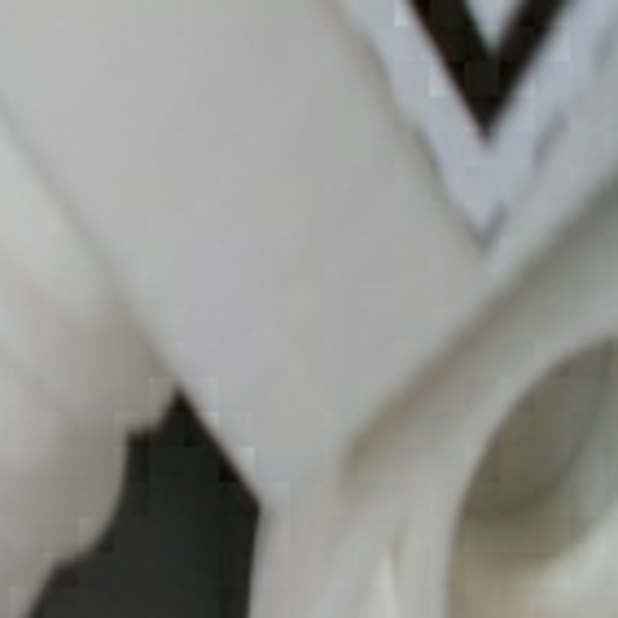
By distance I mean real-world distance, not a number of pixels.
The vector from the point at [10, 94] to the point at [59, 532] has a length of 2.7 centimetres.
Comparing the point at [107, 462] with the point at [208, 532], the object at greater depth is the point at [208, 532].
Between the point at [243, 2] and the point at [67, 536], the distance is 3.5 centimetres.
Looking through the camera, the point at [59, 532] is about 6.2 centimetres away.
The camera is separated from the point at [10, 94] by 4.4 centimetres.
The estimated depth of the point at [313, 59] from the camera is 4.5 centimetres.
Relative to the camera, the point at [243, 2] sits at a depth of 4.4 centimetres.
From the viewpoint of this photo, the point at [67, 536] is 6.3 centimetres away.
